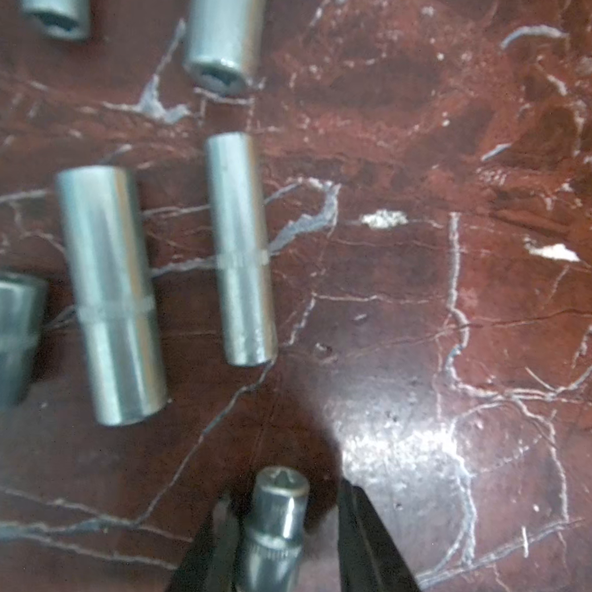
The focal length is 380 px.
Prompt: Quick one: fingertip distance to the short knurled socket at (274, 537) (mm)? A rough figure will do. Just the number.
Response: 8

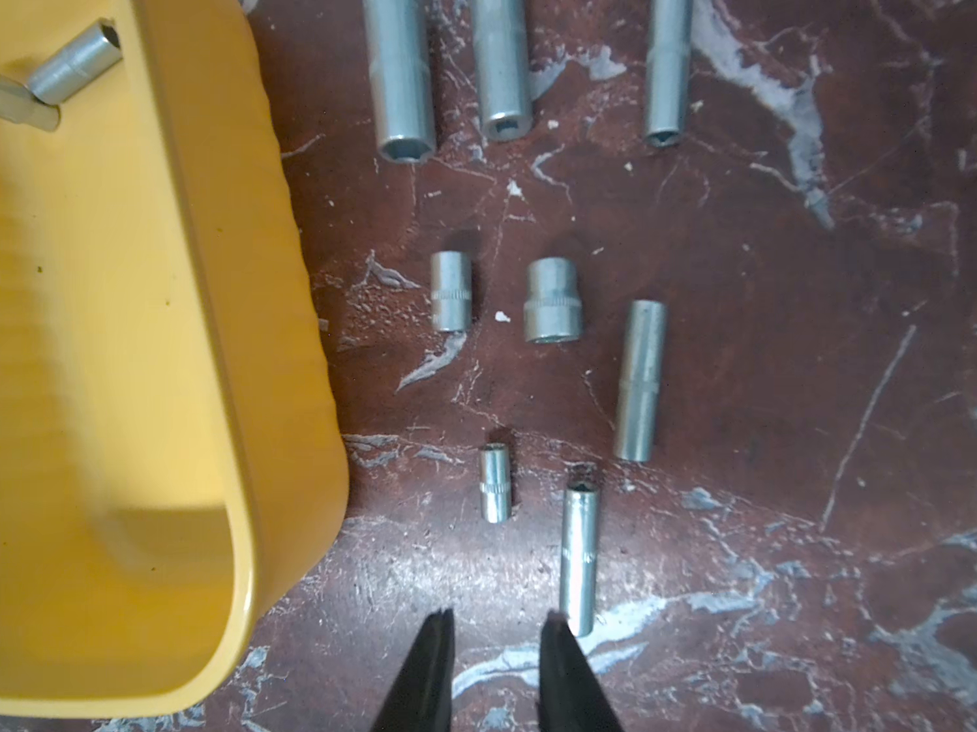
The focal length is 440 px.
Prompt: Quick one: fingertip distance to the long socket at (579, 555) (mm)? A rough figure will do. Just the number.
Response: 58

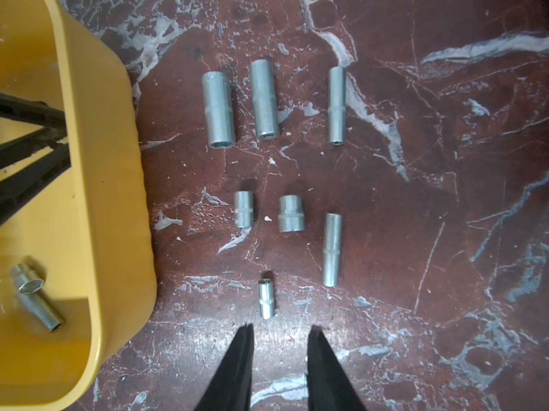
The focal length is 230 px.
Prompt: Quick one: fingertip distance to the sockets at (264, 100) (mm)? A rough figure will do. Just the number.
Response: 135

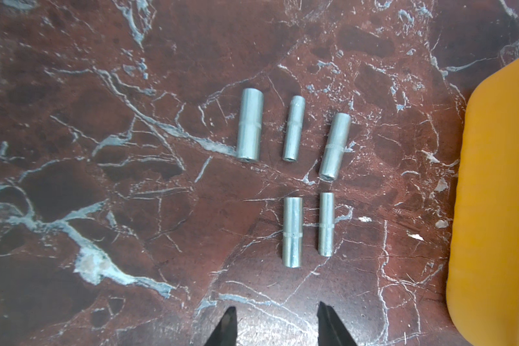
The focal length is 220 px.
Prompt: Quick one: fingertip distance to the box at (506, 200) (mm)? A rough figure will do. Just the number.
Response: 167

